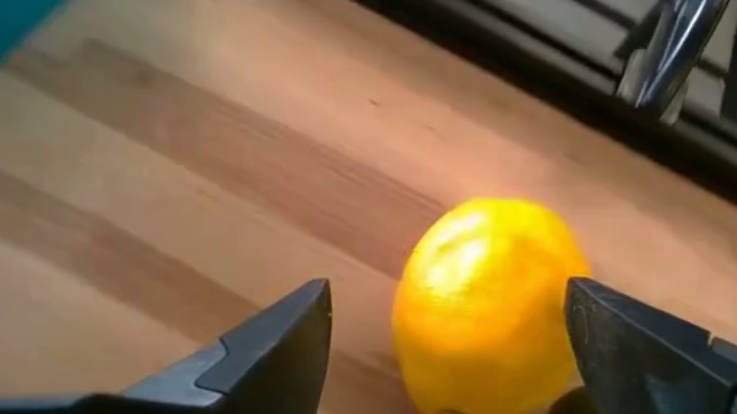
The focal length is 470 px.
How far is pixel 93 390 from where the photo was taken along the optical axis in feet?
0.433

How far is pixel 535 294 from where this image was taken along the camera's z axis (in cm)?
11.0

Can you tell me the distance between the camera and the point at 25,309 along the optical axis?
0.455ft

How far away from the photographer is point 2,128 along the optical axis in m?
0.159

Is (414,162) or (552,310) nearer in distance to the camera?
(552,310)

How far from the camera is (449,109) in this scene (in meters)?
0.186

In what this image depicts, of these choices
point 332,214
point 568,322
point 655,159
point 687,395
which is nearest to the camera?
point 687,395

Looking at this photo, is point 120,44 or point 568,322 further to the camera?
point 120,44

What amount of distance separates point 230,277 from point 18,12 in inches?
4.47

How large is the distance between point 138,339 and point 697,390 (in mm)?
136

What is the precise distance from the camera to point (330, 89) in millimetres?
182

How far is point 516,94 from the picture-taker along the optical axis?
193mm

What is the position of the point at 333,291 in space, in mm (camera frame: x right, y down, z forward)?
(-11, 27, 151)

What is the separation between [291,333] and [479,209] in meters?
0.067

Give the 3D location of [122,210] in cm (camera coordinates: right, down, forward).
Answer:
(-7.6, 0.1, 15.3)

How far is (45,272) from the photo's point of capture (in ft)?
0.469

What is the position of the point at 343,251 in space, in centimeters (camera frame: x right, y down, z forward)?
(-0.8, 1.5, 15.7)

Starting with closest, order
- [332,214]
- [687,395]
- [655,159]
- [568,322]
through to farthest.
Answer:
[687,395] → [568,322] → [332,214] → [655,159]

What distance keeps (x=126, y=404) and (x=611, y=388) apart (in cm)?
7.8

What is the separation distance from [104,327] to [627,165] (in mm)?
195

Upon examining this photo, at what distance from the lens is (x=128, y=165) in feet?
0.524

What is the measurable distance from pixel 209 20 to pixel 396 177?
0.094 meters

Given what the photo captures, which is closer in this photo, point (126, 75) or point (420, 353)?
point (420, 353)
